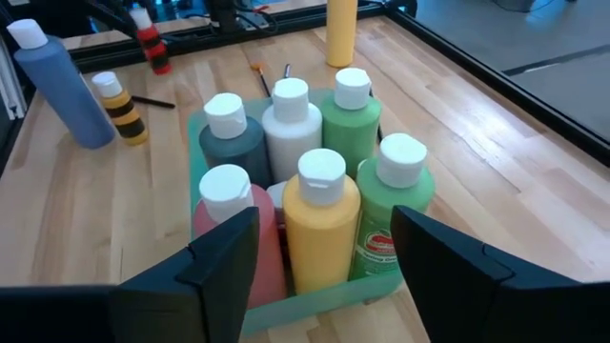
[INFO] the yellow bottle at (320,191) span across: 4.5 cm
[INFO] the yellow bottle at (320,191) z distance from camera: 17.2 cm
